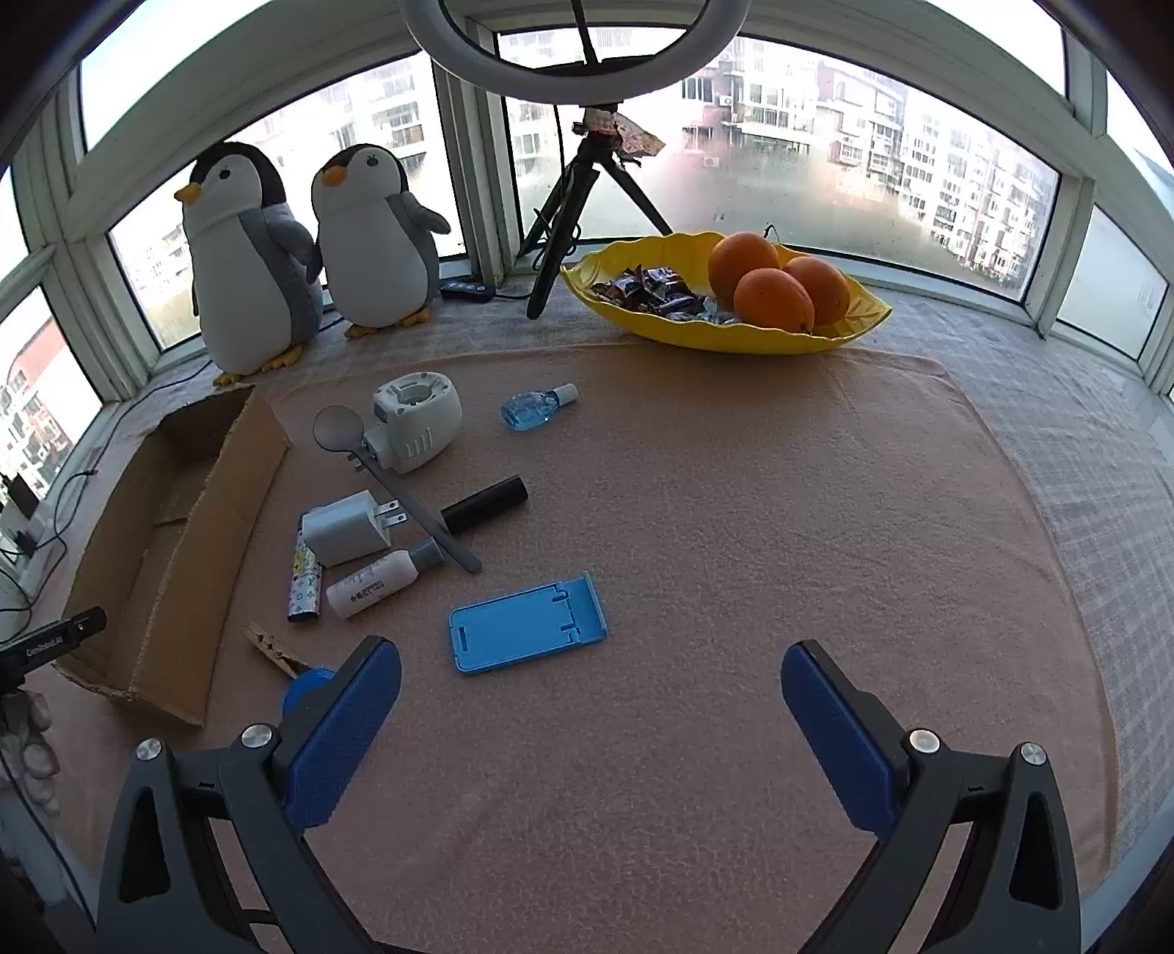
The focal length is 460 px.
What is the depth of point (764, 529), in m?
0.252
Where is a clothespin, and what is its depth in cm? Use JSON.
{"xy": [275, 649], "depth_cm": 20.7}
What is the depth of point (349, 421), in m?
0.281
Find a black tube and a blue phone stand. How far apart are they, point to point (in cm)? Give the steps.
Black tube: pixel (488, 498), depth ≈ 26.0 cm
Blue phone stand: pixel (527, 623), depth ≈ 22.3 cm
Offset in the image plane ≈ 7.0 cm
Depth offset = 26.0 - 22.3 = 3.7 cm
Total distance = √(offset in the image plane² + depth offset²) = √(7.0² + 3.7²) = 7.9 cm
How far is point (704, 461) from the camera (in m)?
0.286
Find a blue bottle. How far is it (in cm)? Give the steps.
Position in the image: (532, 408)
Opposite edges: (502, 420), (578, 392)
Apparent size = √((578 - 502)² + (420 - 392)²) = 81 px
Actual size ≈ 5.8 cm
Distance = focal length · actual size / apparent size = 460 · 5.8 / 81 = 32.9 cm
